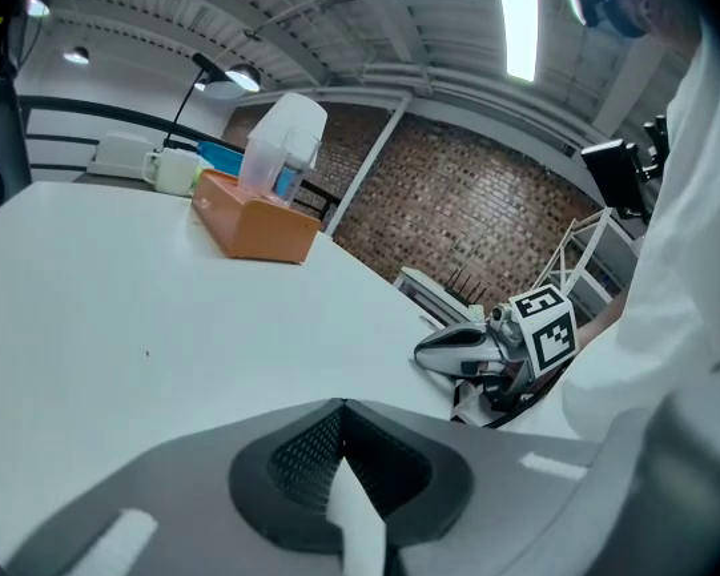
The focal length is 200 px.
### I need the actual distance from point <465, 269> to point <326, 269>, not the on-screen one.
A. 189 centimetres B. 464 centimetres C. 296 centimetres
A. 189 centimetres

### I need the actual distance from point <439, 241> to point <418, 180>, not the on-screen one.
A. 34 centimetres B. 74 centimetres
B. 74 centimetres

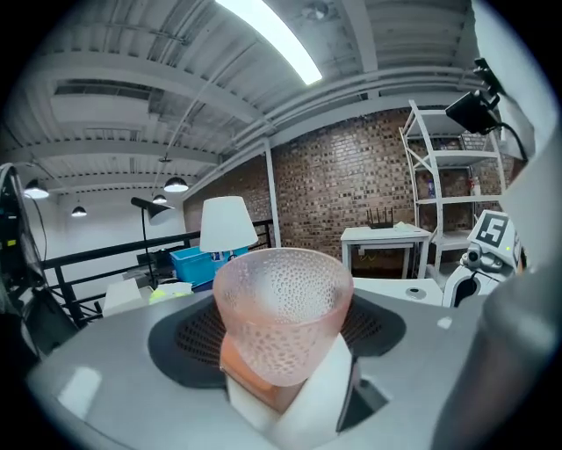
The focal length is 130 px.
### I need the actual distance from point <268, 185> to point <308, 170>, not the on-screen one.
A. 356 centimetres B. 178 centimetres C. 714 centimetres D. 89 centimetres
D. 89 centimetres

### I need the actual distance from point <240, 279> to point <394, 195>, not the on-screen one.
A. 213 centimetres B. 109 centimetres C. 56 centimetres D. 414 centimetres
A. 213 centimetres

